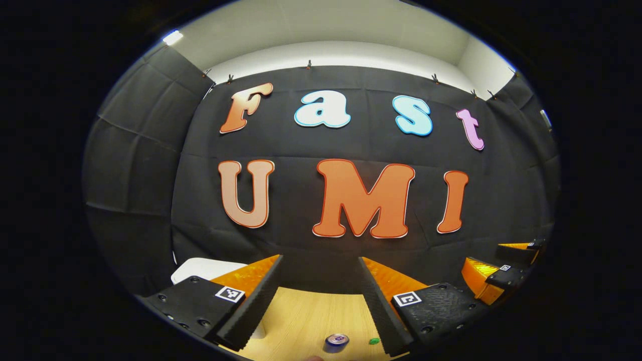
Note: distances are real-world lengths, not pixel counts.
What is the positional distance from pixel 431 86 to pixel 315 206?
898 millimetres

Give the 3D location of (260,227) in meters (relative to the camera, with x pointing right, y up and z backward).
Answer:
(-0.253, -0.212, -0.625)

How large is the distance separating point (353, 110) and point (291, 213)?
566mm

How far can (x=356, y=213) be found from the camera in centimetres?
56.1

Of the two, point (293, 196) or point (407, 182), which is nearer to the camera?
point (407, 182)

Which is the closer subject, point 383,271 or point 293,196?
point 383,271

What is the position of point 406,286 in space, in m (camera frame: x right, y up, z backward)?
(0.065, -0.088, -0.084)

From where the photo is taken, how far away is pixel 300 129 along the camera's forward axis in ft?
2.133

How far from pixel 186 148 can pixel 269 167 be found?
601 millimetres

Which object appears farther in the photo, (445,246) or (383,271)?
(445,246)

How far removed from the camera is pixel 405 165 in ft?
1.730

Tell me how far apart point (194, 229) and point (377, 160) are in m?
0.969

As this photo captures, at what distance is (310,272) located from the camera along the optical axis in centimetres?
60.9

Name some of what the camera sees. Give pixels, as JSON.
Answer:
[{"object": "pop can", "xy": [336, 343]}]

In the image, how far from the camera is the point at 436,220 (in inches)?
18.22

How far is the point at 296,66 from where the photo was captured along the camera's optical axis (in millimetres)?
782

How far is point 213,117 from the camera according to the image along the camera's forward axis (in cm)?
74.1

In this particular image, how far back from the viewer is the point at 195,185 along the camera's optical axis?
65.9 centimetres
